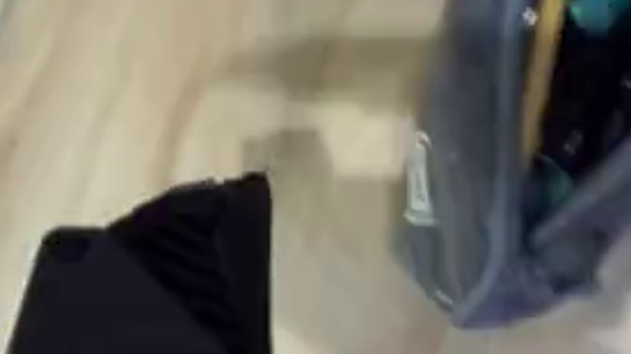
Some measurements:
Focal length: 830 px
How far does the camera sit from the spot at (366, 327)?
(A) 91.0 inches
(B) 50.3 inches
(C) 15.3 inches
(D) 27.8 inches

C

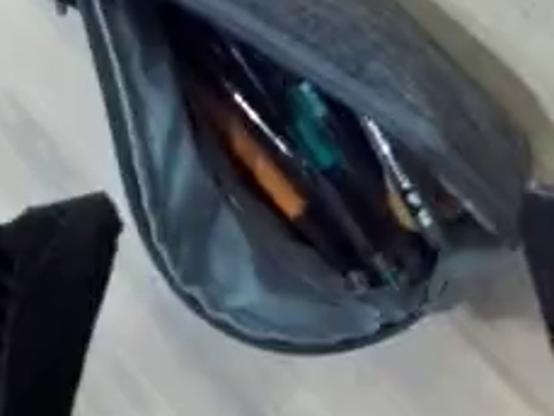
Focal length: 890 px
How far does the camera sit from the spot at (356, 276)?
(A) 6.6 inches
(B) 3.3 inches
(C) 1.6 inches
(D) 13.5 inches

D

